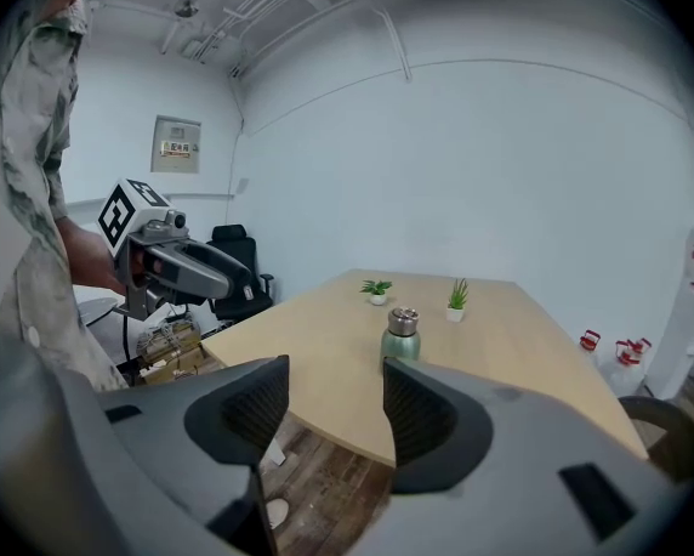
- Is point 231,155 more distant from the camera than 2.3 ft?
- yes
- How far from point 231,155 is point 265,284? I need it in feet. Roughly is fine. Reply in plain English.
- A straight line from point 265,284 to point 231,155 would be 5 ft long.
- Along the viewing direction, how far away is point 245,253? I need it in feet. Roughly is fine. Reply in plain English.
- The depth of point 245,253 is 6 ft.
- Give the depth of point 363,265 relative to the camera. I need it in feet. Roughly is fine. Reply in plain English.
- From the look of it, point 363,265 is 4 ft from the camera.
